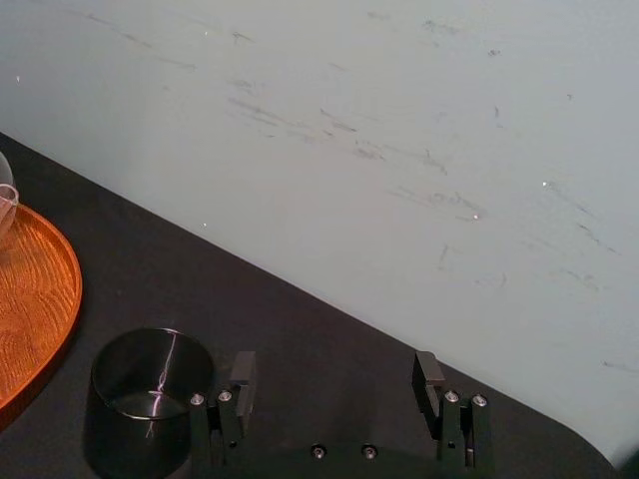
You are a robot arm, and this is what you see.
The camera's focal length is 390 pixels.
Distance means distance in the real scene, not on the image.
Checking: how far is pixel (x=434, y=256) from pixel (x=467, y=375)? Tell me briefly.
Roughly 5.2 in in a straight line.
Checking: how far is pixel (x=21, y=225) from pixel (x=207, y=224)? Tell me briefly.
Roughly 6.7 in in a straight line.
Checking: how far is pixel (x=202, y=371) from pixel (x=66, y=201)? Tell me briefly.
Roughly 11.7 in in a straight line.
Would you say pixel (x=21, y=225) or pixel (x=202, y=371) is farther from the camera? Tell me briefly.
Pixel (x=21, y=225) lies farther out.
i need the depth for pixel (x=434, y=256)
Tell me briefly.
14.9 in, roughly.
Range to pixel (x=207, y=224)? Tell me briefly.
Roughly 17.6 in from the viewpoint.
